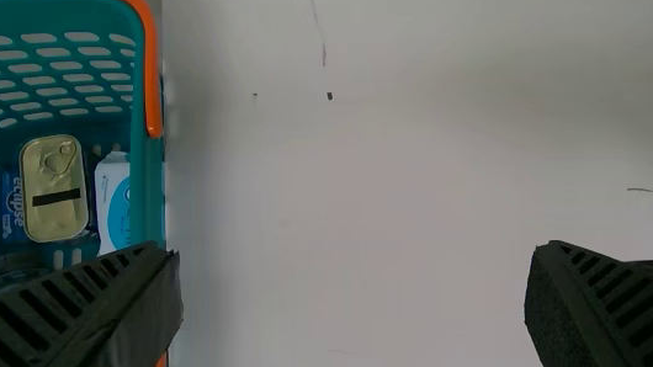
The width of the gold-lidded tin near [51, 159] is 0.06 metres.
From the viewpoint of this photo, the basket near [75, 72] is 0.42 metres away.
